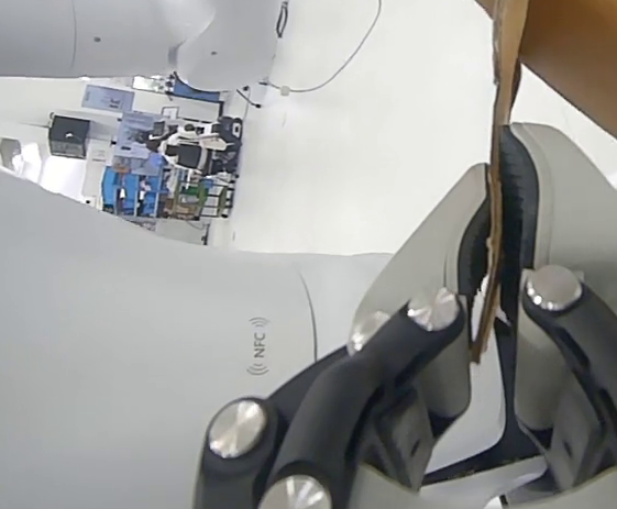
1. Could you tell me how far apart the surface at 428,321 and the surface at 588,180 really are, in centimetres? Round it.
4 centimetres.
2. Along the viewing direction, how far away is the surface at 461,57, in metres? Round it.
1.95 metres.
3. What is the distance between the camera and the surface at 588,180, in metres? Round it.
0.09 metres.
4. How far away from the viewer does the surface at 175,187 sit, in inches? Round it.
237 inches.
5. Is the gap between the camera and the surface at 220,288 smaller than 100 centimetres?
Yes.
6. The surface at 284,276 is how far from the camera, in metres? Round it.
0.42 metres.
